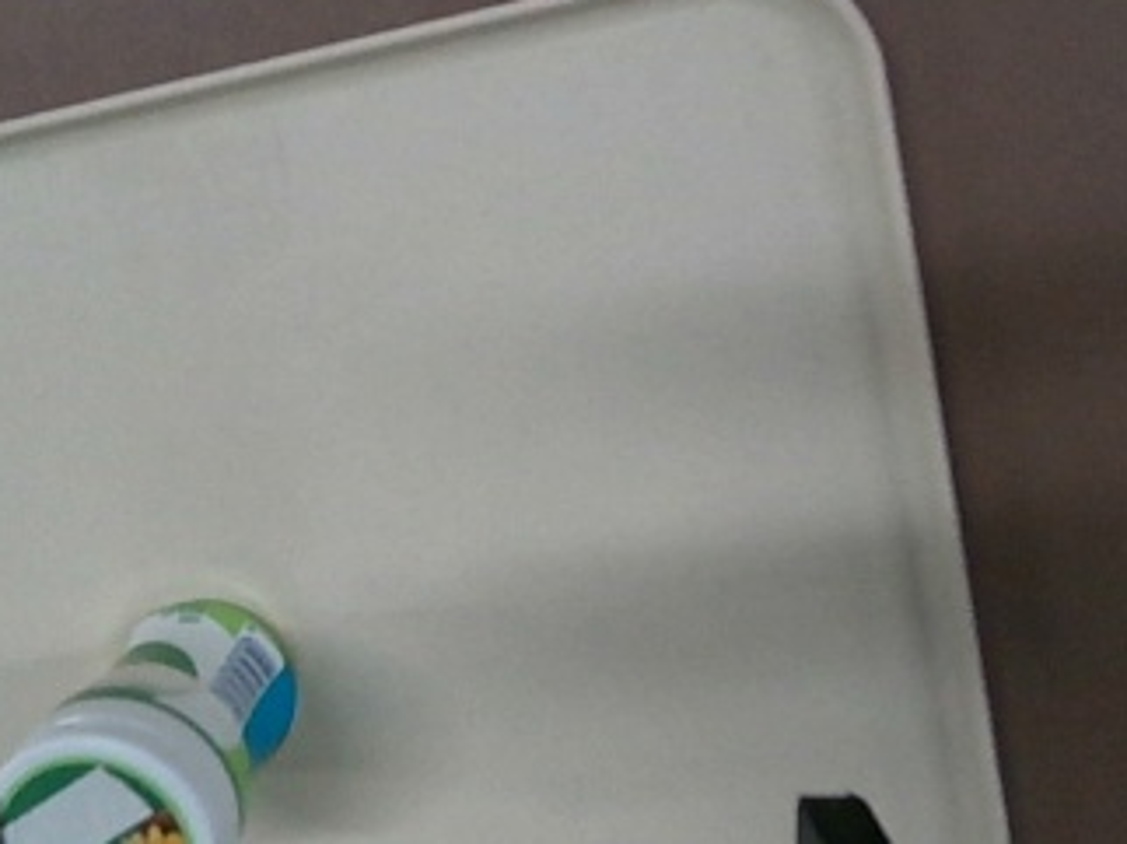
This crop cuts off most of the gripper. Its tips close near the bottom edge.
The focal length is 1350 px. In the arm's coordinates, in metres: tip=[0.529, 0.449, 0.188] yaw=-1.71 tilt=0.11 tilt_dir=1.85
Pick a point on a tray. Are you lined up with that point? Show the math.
Tray: pixel (481, 344)
Where the gripper would land: (534, 421)
Gap right in the picture ~ -0.013 m
Gap up in the picture ~ 0.020 m
Picture right, in the arm's axes = (cos(yaw), sin(yaw)) = (cos(-1.71), sin(-1.71)) = (-0.139, -0.990)
Picture up, in the arm's axes = (-sin(yaw), cos(yaw)) = (0.990, -0.139)
Move = gap right * picture right + gap up * picture up = -0.013 * (-0.139, -0.990) + 0.020 * (0.990, -0.139) = (0.022, 0.010) m
Target = tip + move = (0.529, 0.449) + (0.022, 0.010) = (0.551, 0.459) m
Length of the move = sqrt(0.022**2 + 0.010**2) = 0.024 m
Lined up (within 0.02 m)? 0.024 >= 0.02, so no
